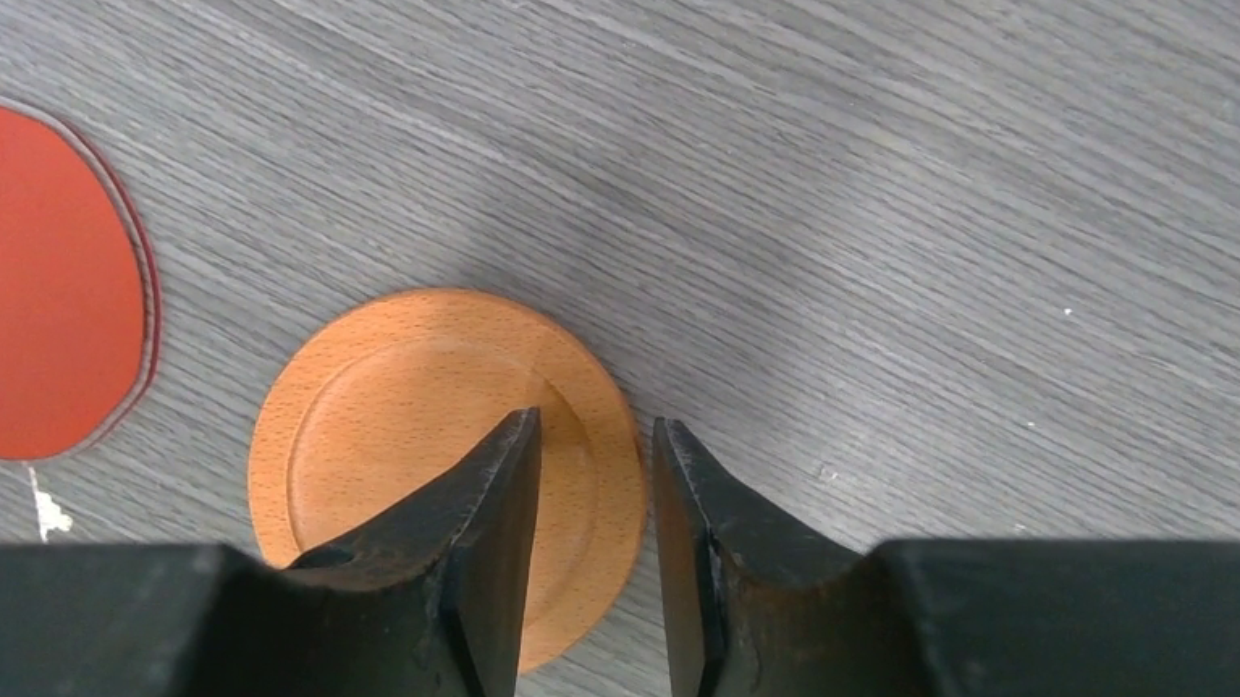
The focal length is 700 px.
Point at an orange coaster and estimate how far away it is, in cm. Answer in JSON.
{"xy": [37, 287], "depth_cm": 16.1}
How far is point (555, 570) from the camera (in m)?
0.156
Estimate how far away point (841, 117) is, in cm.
15.1
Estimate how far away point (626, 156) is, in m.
0.154
